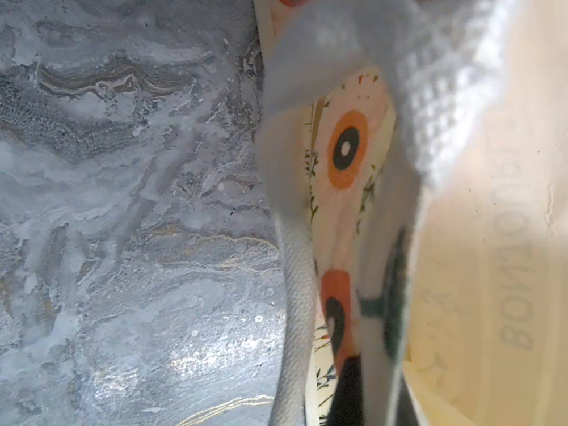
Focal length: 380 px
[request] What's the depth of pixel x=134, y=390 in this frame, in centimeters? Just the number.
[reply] 30.9
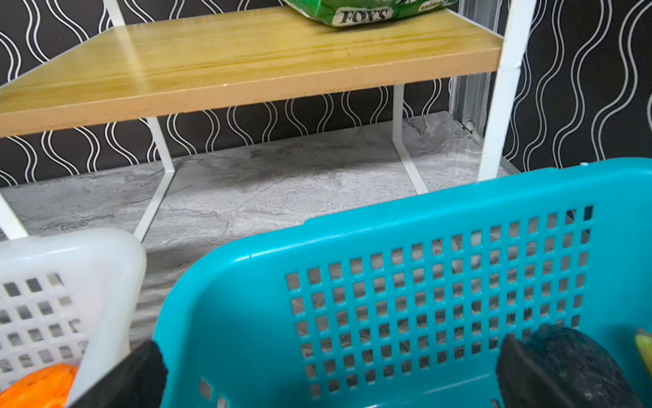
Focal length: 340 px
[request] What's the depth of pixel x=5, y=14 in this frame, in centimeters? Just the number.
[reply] 37.1
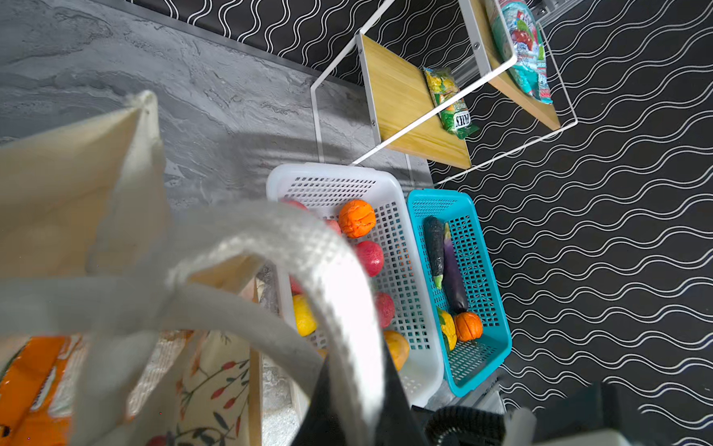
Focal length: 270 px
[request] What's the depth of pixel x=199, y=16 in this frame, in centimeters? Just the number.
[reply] 45.1
